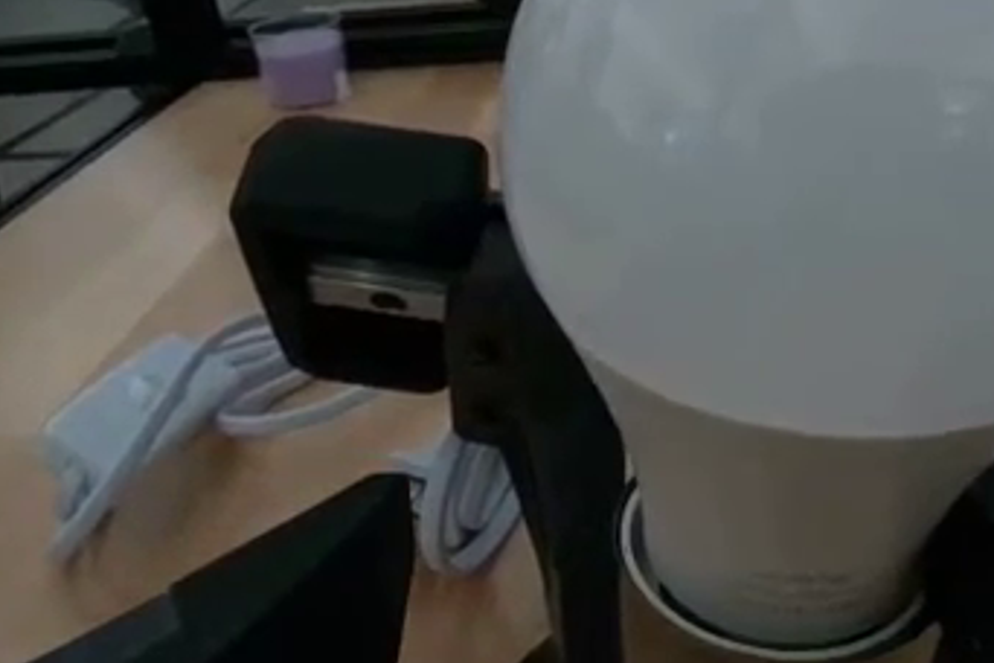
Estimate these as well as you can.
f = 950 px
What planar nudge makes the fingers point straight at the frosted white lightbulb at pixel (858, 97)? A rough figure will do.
9 mm to the right, 50 mm up
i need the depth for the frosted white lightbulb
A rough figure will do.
Approx. 66 mm
